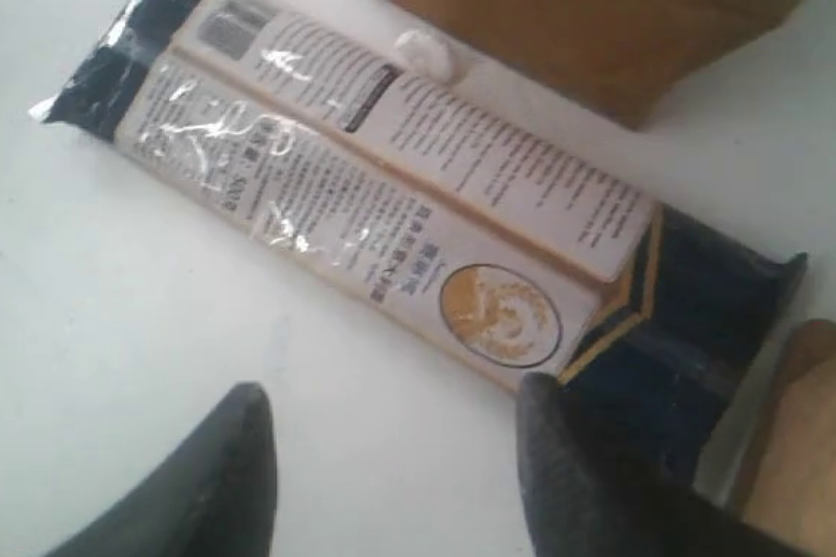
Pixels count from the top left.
[request] Is the pointing axis of your fingers within 50 mm of the long packet near <381, 236>?
[reply] Yes.
[request] Along the gripper's pointing direction, how far is the fingertip plane from the long packet near <381, 236>?
[reply] 158 mm.
